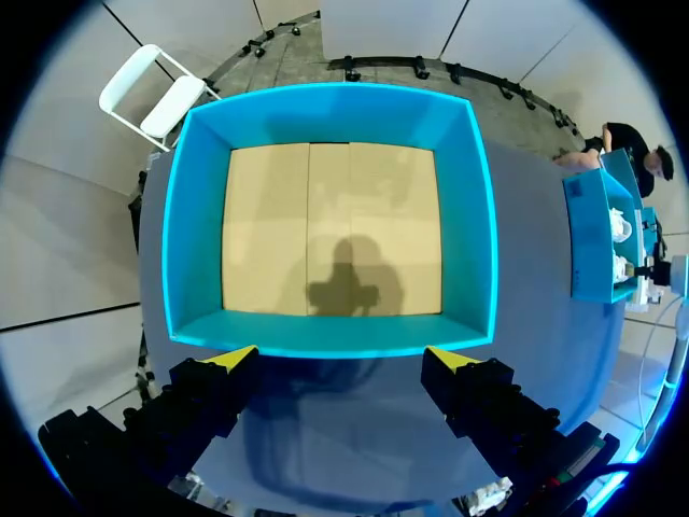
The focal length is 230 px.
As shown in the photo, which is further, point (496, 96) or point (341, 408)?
point (496, 96)

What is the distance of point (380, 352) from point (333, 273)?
16.1 cm

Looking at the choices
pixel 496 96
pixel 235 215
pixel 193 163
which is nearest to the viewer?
pixel 193 163

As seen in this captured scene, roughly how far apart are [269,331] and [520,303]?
0.45 meters

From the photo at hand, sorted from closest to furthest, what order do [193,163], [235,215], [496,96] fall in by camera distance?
1. [193,163]
2. [235,215]
3. [496,96]

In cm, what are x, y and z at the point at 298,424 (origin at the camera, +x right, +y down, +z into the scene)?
(-8.2, 30.0, 34.2)

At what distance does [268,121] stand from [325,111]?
84mm

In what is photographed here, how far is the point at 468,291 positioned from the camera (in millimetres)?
257

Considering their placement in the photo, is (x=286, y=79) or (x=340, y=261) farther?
(x=286, y=79)

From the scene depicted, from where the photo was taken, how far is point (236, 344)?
20.6cm

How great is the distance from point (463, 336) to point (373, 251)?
0.588 ft

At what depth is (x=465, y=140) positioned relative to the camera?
230mm

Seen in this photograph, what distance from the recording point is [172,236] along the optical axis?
212 millimetres

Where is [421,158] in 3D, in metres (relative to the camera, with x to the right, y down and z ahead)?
(0.132, -0.176, 0.338)

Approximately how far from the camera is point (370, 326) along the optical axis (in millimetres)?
283

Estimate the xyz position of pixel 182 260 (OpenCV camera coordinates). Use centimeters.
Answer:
(-20.0, -0.4, 23.3)

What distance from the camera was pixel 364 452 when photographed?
34.2 centimetres

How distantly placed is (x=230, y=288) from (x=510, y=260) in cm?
50.1

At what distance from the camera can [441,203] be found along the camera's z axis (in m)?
0.33

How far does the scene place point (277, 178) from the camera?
13.28 inches

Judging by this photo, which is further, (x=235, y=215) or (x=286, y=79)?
(x=286, y=79)

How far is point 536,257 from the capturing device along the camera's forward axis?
346mm

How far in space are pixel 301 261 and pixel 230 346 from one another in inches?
6.71
